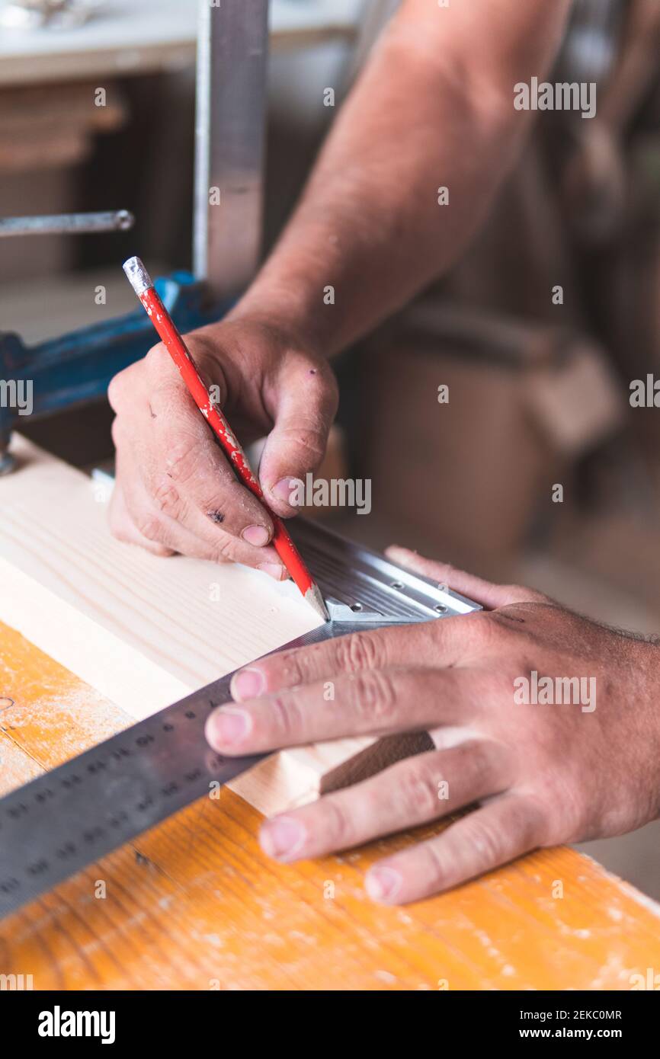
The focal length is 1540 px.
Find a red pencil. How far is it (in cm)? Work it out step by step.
Position in the image: (219, 426)
Edge pixels: (127, 260), (328, 619)
Size in pixels = √((328 − 127)² + (619 − 260)²) = 411 px
True size ≈ 15.5 cm
Depth = focal length × true size ÷ size in pixels = 1540 × 15.5 ÷ 411 = 58.1 cm
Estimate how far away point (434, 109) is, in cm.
82.6
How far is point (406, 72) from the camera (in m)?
0.839
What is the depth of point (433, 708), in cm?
52.1
